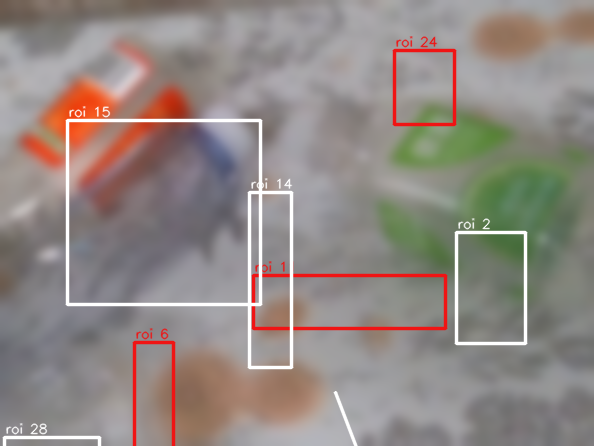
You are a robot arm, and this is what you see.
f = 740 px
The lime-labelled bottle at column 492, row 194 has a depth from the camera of 30.1 centimetres.
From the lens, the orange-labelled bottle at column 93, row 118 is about 37.4 centimetres away.
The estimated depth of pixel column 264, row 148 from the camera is 41.8 centimetres.
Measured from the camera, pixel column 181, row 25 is 49.7 centimetres away.
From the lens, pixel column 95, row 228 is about 37.8 centimetres away.
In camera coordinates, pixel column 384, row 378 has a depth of 32.4 centimetres.
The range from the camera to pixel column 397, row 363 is 32.8 centimetres.
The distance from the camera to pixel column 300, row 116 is 36.9 centimetres.
